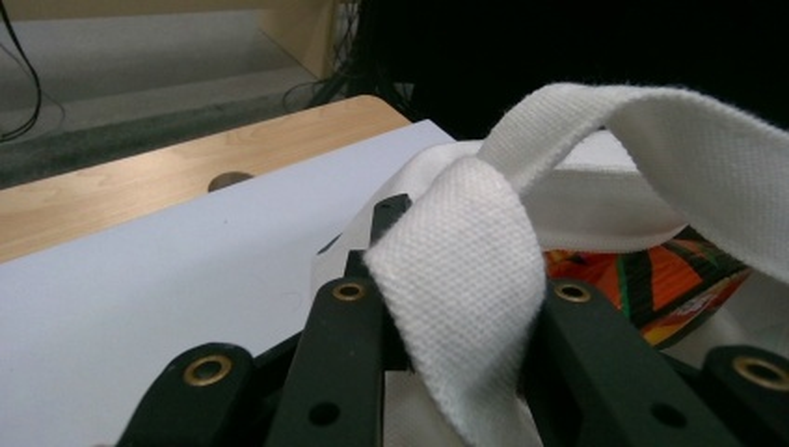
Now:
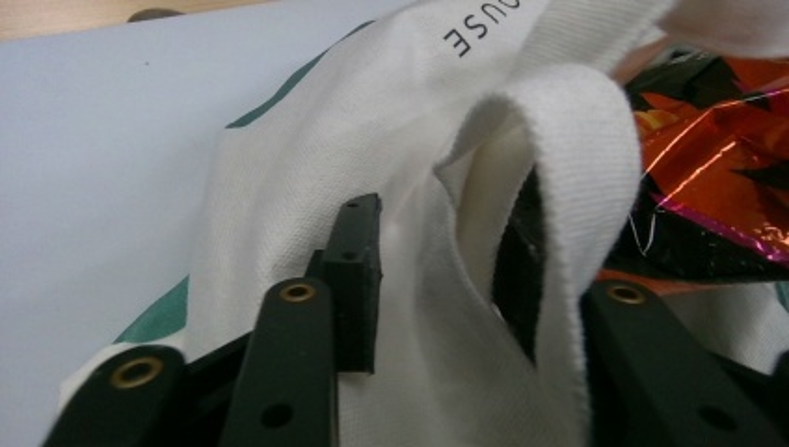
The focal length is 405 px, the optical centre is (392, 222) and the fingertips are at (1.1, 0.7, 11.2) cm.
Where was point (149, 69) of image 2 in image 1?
[229, 226]
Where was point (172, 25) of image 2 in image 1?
[243, 187]
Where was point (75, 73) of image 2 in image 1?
[176, 238]
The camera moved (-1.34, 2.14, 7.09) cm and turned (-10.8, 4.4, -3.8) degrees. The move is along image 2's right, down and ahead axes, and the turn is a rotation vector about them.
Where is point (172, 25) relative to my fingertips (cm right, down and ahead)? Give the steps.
Same point in image 1: (243, 187)
Lens distortion: small
Without the rotation = (243, 187) rotated by (10.8, -4.4, 3.8) degrees = (205, 94)
Parallax in y = 94 - 25 = 69 px
Pixels from centre = 94 - 222 = -128 px
Depth = (focal length * move down - pixels from centre * move ahead) / parallax = (405 * 2.14 - (-128) * 7.09) / 69 = (866.7 - (-907.52)) / 69 = 1774.22 / 69 = 25.7 cm
Right of the camera: about -14.1 cm
Down from the camera: about -12.7 cm
Offset = (right, down, depth) - fingertips = (-14.1, -12.7, 25.7) - (1.1, 0.7, 11.2) = (-15.2, -13.4, 14.5) cm
Would the fingertips close on that exact spot? no
